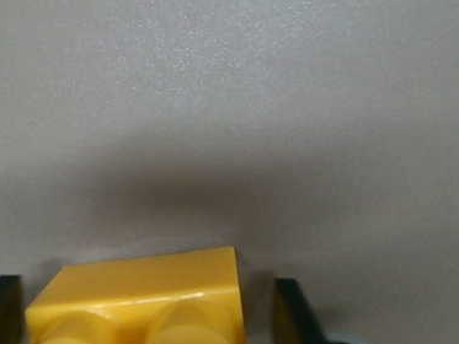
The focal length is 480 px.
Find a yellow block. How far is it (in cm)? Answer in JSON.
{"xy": [134, 328], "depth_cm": 13.3}
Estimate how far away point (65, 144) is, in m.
0.17
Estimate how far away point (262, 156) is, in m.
0.17
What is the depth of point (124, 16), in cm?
16.8
